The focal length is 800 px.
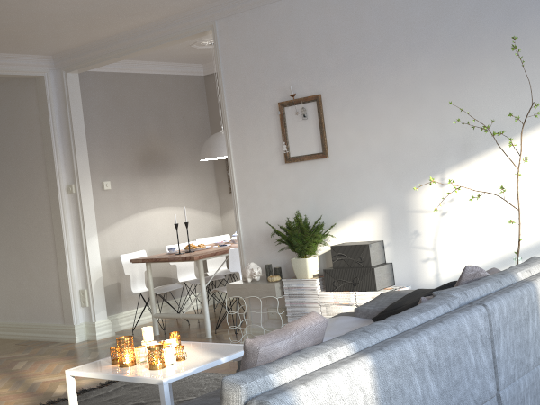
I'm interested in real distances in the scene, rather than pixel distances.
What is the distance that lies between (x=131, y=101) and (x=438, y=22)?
13.8ft

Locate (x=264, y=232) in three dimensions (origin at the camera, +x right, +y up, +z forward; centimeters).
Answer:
(-5, -24, 630)

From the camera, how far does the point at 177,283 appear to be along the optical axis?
8262mm

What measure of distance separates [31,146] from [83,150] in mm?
586

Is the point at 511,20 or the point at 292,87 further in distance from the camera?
the point at 292,87

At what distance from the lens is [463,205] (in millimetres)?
5230

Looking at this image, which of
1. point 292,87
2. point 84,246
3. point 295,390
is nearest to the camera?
point 295,390

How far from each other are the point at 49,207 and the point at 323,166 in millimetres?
3226

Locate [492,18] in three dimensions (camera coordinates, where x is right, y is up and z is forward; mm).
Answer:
(1387, 1147, 4986)

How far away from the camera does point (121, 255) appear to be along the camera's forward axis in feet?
25.7

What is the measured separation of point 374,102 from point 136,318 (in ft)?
12.9

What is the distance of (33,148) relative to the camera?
790cm

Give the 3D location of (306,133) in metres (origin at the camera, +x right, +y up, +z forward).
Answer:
(0.27, 0.51, 5.96)

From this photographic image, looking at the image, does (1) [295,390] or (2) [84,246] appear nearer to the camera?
(1) [295,390]

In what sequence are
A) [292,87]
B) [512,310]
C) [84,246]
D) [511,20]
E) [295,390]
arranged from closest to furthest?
1. [295,390]
2. [512,310]
3. [511,20]
4. [292,87]
5. [84,246]

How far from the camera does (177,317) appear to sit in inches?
291

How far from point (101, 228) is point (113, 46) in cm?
194

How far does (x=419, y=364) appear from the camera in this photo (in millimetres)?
2956

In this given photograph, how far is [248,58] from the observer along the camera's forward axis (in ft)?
20.5

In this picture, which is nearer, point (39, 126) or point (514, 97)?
point (514, 97)

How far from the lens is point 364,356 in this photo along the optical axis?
2.73 m

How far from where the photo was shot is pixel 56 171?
770cm

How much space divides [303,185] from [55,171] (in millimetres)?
2884
